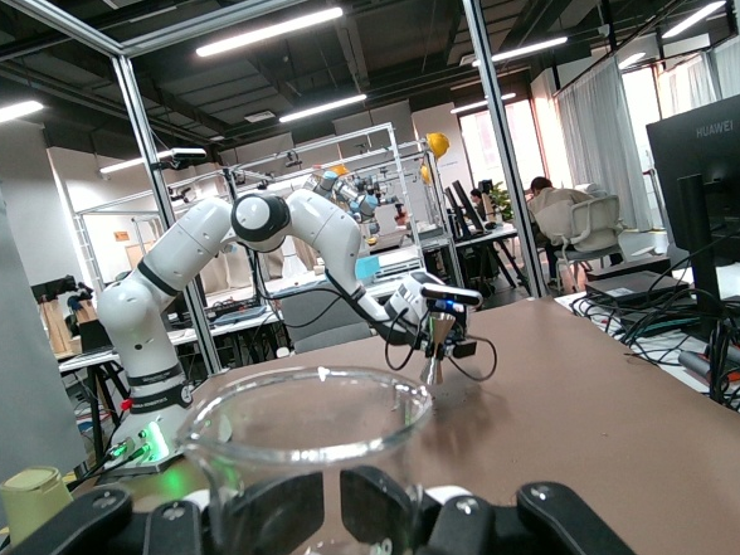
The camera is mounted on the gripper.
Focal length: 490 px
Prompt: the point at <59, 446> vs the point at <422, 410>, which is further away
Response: The point at <59, 446>, by depth.

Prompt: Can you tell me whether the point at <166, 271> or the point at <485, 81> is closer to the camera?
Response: Looks like the point at <166, 271>.

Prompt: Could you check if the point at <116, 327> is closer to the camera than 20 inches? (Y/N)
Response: N

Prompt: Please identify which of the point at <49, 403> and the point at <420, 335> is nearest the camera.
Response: That's the point at <420, 335>.

